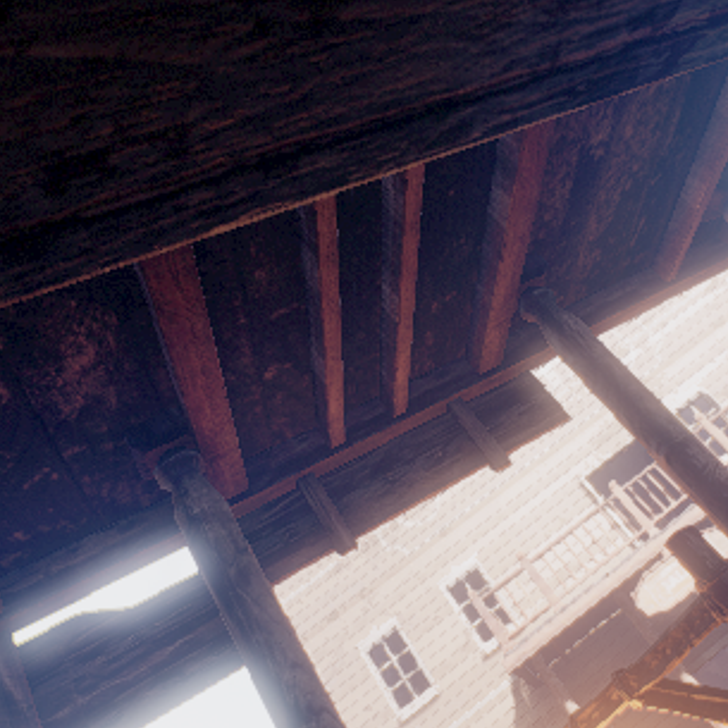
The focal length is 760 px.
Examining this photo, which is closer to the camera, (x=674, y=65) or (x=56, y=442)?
(x=674, y=65)

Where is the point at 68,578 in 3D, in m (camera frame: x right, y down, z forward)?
(-1.32, 0.97, 3.69)

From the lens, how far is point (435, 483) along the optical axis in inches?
159

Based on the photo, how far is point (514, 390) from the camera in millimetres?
4401

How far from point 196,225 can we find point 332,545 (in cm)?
331

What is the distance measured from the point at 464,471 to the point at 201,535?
4.89ft

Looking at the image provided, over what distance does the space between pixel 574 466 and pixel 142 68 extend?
52.7ft

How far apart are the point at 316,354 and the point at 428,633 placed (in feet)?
42.5

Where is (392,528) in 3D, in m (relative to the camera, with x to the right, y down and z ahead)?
(0.69, 3.49, 16.45)

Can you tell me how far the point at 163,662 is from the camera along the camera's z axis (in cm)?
357

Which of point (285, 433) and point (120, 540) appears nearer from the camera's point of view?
point (120, 540)

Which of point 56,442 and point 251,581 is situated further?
point 56,442

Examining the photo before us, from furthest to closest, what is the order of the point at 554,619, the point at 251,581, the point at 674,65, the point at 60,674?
the point at 554,619 → the point at 60,674 → the point at 251,581 → the point at 674,65

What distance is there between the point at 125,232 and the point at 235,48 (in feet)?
0.58

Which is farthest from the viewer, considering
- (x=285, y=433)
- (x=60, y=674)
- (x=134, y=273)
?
(x=285, y=433)

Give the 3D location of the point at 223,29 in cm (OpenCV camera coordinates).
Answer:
(-10, -25, 57)

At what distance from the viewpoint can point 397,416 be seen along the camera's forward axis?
13.8ft

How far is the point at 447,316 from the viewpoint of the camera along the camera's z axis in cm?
408

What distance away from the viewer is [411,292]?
136 inches

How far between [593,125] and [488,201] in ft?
2.13

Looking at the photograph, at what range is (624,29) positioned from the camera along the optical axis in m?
0.78

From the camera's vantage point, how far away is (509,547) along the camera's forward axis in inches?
609

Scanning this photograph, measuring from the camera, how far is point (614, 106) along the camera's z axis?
3.54 meters
